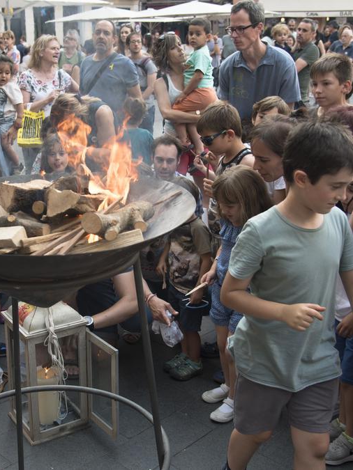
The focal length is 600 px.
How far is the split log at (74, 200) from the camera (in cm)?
235.4
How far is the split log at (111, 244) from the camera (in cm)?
216.8
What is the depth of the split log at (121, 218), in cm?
227.1
